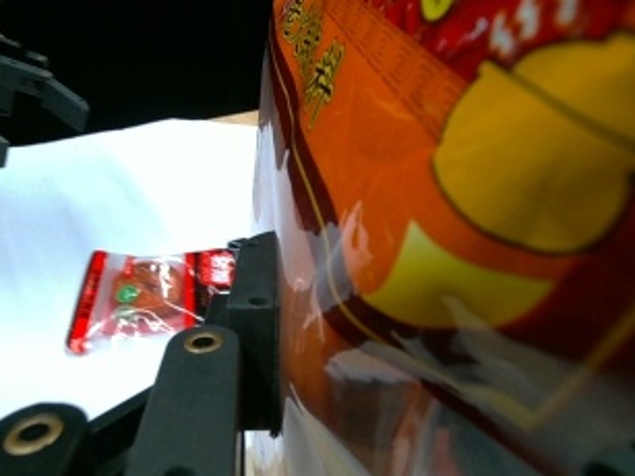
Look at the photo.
Along the viewing direction, how far away is the point at (174,379)?

0.066 meters

Find the depth of the point at (5,365).

0.327 meters

Check if the point at (131,226) is closer to camera than the point at (13,73).

no

Give the depth of the point at (158,81) relative to the camera.

1.203 meters

